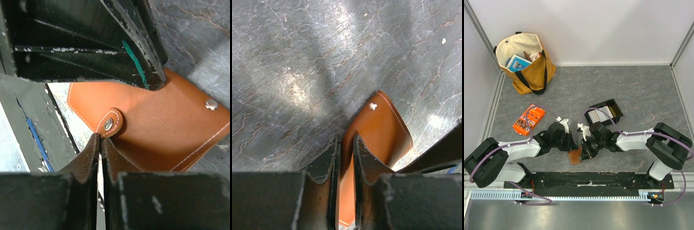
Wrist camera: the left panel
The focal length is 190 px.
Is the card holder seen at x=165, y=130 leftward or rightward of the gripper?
Right, I think.

